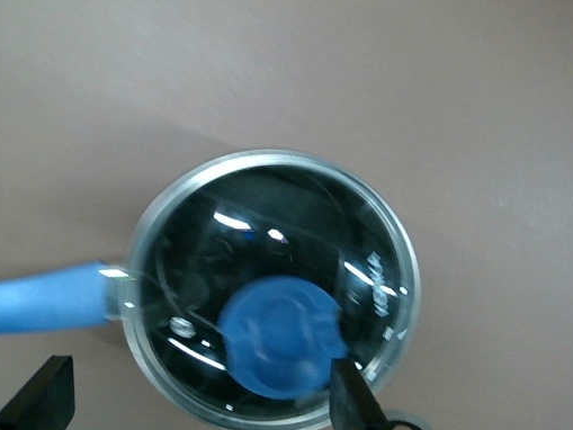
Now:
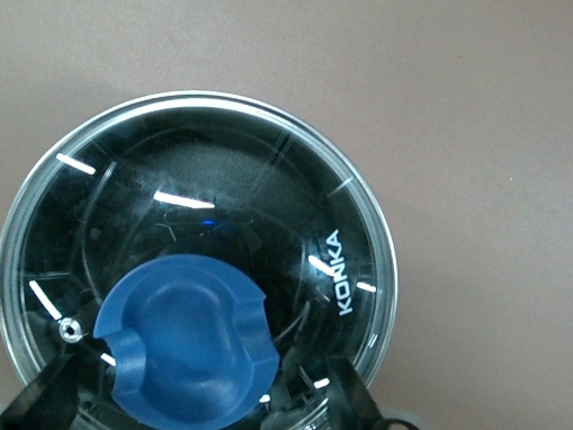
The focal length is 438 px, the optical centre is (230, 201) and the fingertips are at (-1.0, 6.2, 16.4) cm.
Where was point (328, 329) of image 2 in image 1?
[369, 323]
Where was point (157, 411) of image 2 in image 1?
[263, 384]
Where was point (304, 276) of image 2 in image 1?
[352, 286]
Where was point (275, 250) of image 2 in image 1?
[332, 268]
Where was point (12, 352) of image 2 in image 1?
[136, 344]
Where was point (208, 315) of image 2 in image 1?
[295, 318]
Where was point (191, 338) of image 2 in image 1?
[282, 334]
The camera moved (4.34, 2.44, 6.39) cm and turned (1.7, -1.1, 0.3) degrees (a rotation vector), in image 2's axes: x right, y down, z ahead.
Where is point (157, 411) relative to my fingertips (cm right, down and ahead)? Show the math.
Match in image 1: (263, 384)
Lens distortion: small
Corrected for the turn = (263, 384) rotated by (-1.7, 1.1, -0.3) degrees = (273, 400)
Shift in x = 273 − 157 = 116 px
Pixels from centre = 273 − 230 = 43 px
Depth = (focal length × move right − pixels from centre × move ahead) ÷ shift = (438 × 4.34 − 43 × 6.39) ÷ 116 = (1900.92 − 274.77) ÷ 116 = 1626.15 ÷ 116 = 14.0 cm
Right of the camera = (x − centre x) × depth ÷ focal length = (157 − 230) × 14.0 ÷ 438 = -2.3 cm
Down from the camera = (y − centre y) × depth ÷ focal length = (411 − 201) × 14.0 ÷ 438 = 6.7 cm
Offset = (right, down, depth) − fingertips = (-2.3, 6.7, 14.0) − (-1.0, 6.2, 16.4) = (-1.3, 0.5, -2.4) cm
Would closing now pinch that exact spot? yes
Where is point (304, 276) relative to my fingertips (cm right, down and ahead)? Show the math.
Match in image 1: (352, 286)
Lens distortion: small
Corrected for the turn = (352, 286) rotated by (-1.7, 1.1, -0.3) degrees = (362, 299)
Shift in x = 362 − 304 = 58 px
Pixels from centre = 362 − 230 = 132 px
Depth = (focal length × move right − pixels from centre × move ahead) ÷ shift = (438 × 4.34 − 132 × 6.39) ÷ 58 = (1900.92 − 843.48) ÷ 58 = 1057.44 ÷ 58 = 18.2 cm
Right of the camera = (x − centre x) × depth ÷ focal length = (304 − 230) × 18.2 ÷ 438 = 3.1 cm
Down from the camera = (y − centre y) × depth ÷ focal length = (276 − 201) × 18.2 ÷ 438 = 3.1 cm
Offset = (right, down, depth) − fingertips = (3.1, 3.1, 18.2) − (-1.0, 6.2, 16.4) = (4.1, -3.1, 1.8) cm
Would closing now pinch that exact spot? no
